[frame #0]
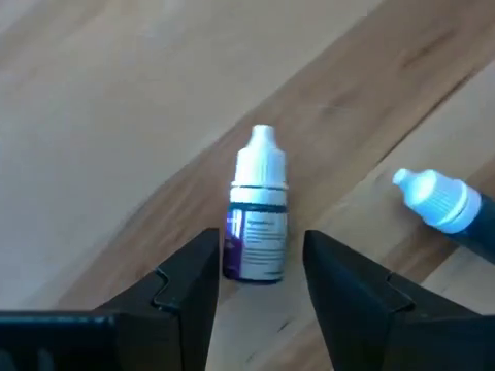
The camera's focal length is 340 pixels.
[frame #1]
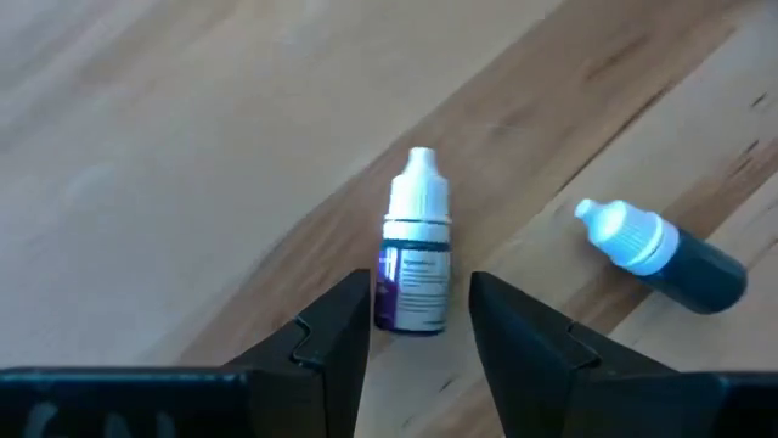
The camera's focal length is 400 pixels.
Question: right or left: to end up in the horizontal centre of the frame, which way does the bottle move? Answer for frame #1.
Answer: left

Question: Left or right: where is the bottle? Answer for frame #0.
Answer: right

